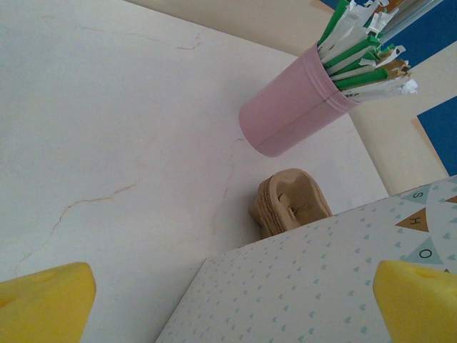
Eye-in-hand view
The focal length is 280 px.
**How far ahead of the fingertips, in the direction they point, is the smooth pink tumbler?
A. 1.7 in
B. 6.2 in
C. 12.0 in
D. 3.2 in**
C. 12.0 in

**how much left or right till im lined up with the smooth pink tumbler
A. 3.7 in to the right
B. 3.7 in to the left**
A. 3.7 in to the right

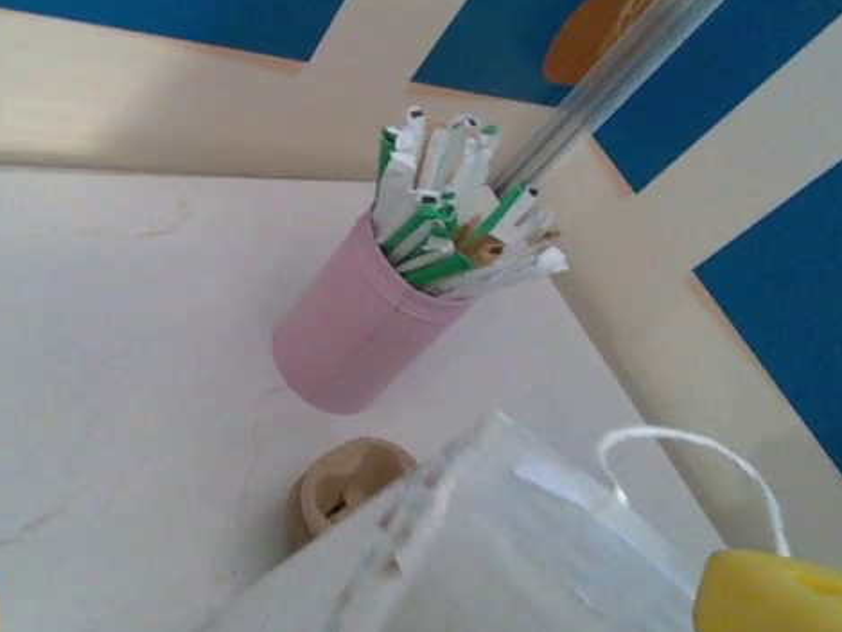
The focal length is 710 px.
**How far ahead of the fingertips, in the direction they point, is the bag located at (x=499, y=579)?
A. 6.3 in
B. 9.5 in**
A. 6.3 in

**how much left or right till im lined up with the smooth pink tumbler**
0.6 in to the right.

